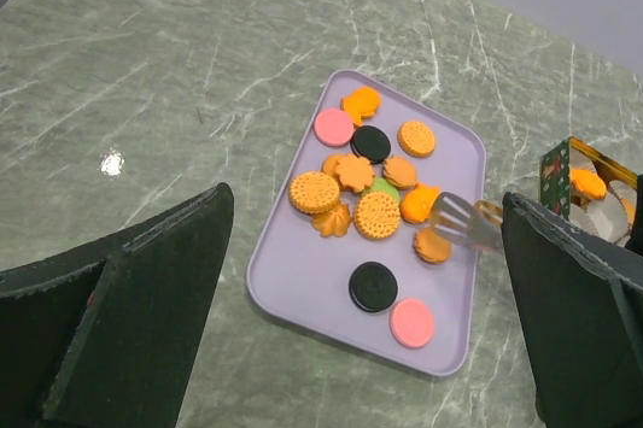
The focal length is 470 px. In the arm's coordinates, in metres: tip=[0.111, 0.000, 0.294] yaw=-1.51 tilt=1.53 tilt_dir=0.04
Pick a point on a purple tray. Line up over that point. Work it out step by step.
Purple tray: at (298, 270)
Where the gripper would land: (208, 368)
Error right in the image ≈ 0.058 m
Error up in the image ≈ 0.088 m
Image right, in the arm's axes = (cos(yaw), sin(yaw)) = (cos(-1.51), sin(-1.51)) = (0.061, -0.998)
Image up, in the arm's axes = (-sin(yaw), cos(yaw)) = (0.998, 0.061)
Move = error right · image right + error up · image up = 0.058 · (0.061, -0.998) + 0.088 · (0.998, 0.061) = (0.091, -0.053) m
New position = tip + move = (0.111, 0.000) + (0.091, -0.053) = (0.202, -0.053) m
Distance to move = √(0.091² + (-0.053)²) = 0.105 m
Already lined up (within 0.02 m)? 0.105 ≥ 0.02, so no
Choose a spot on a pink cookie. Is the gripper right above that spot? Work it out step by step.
Pink cookie: at (333, 125)
Where the gripper would land: (208, 368)
Error right in the image ≈ 0.074 m
Error up in the image ≈ 0.252 m
Image right, in the arm's axes = (cos(yaw), sin(yaw)) = (cos(-1.51), sin(-1.51)) = (0.061, -0.998)
Image up, in the arm's axes = (-sin(yaw), cos(yaw)) = (0.998, 0.061)
Move = error right · image right + error up · image up = 0.074 · (0.061, -0.998) + 0.252 · (0.998, 0.061) = (0.256, -0.058) m
New position = tip + move = (0.111, 0.000) + (0.256, -0.058) = (0.367, -0.058) m
Distance to move = √(0.256² + (-0.058)²) = 0.262 m
Lined up (within 0.02 m)? 0.262 ≥ 0.02, so no
